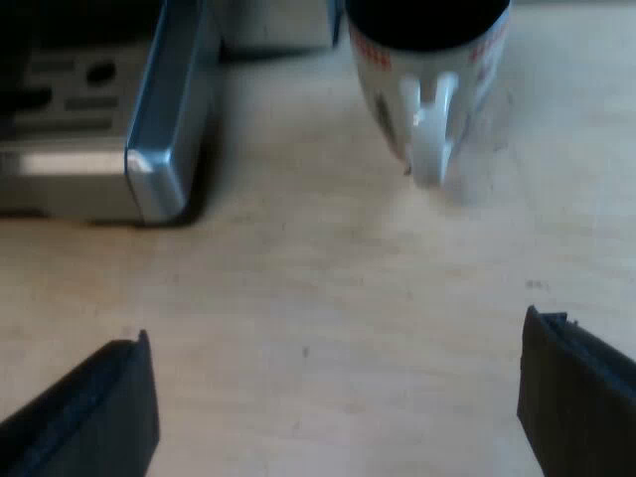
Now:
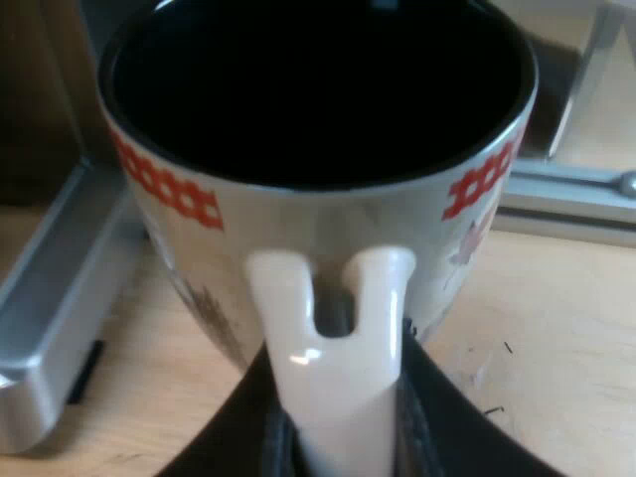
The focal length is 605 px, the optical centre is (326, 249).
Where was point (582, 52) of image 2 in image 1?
out of view
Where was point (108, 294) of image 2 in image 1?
[201, 109]
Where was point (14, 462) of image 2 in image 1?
[166, 232]
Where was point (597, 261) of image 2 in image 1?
[586, 25]
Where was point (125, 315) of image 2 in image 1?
[214, 127]
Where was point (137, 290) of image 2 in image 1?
[218, 108]
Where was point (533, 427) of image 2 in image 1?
[531, 156]
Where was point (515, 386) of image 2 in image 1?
[518, 130]
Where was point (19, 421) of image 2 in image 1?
[167, 196]
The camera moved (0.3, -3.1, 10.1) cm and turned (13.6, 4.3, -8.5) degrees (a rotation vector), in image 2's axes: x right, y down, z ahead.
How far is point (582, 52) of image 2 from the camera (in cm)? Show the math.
Match in image 1: out of view, so can't triangulate
Depth by eye ≈ 34.5 cm
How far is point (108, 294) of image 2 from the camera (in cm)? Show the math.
Match in image 1: (201, 109)
Lens distortion: small
Without the rotation = (201, 109) rotated by (-13.6, -4.3, 8.5) degrees = (169, 234)
Disparity in x = 169 - 108 = 61 px
Pixels from centre = 169 - 326 = -157 px
Depth = (focal length × move right - pixels from centre × move ahead) / disparity = (605 × 0.3 - (-157) × 10.1) / 61 = (181.5 - (-1585.7)) / 61 = 1767.2 / 61 = 29.0 cm
